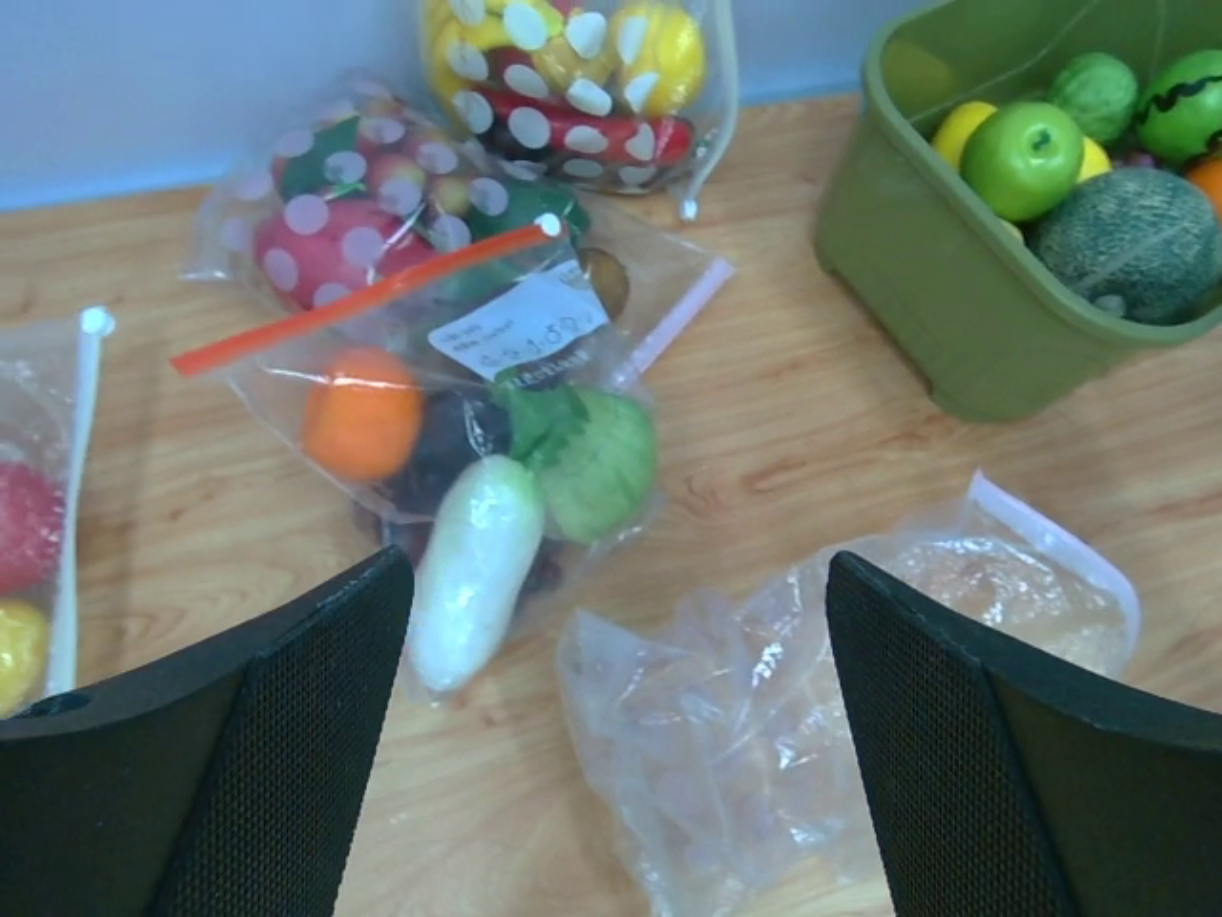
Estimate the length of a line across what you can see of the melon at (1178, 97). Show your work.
Real span ≈ 7.8 cm
Endpoints: (1178, 60), (1178, 165)
Apparent span = 165 - 60 = 105 px
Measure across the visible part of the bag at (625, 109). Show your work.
Real span ≈ 21.8 cm
Endpoints: (440, 109), (736, 109)
Apparent span = 736 - 440 = 296 px
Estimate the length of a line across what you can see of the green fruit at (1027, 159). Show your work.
Real span ≈ 7.6 cm
Endpoints: (987, 119), (1064, 196)
Apparent span = sqrt((1064 - 987)^2 + (196 - 119)^2) = 109 px
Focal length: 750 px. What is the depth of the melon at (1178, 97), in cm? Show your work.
Depth = focal length * real span / apparent span = 750 * 7.8 / 105 = 55.7 cm
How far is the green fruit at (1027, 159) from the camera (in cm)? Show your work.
Depth = focal length * real span / apparent span = 750 * 7.6 / 109 = 52.3 cm
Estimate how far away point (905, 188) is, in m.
0.466
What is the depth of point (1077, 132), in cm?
50.6
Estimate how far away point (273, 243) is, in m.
0.460
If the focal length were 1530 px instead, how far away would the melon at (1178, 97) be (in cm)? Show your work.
Depth = focal length * real span / apparent span = 1530 * 7.8 / 105 = 113.7 cm
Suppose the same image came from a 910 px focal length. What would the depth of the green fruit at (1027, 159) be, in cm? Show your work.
Depth = focal length * real span / apparent span = 910 * 7.6 / 109 = 63.4 cm
